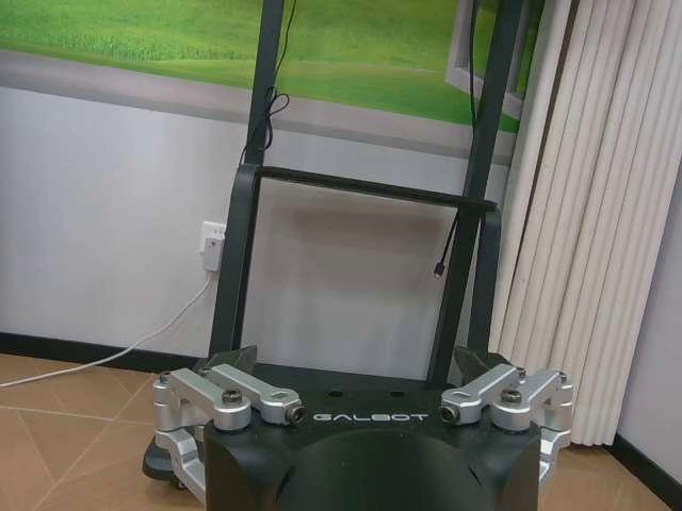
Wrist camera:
Give a pixel on a black TV stand, and its distance along the optical axis in millimeters. If it isn't there, say skip.
=> (362, 267), 1110mm
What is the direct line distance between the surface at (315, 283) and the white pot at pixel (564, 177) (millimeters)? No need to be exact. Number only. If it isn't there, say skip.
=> skip
Please tell me the depth of the surface at (464, 101) as seen from the camera. Report lengths in millimeters. No need to be exact. Number only.
=> 1049
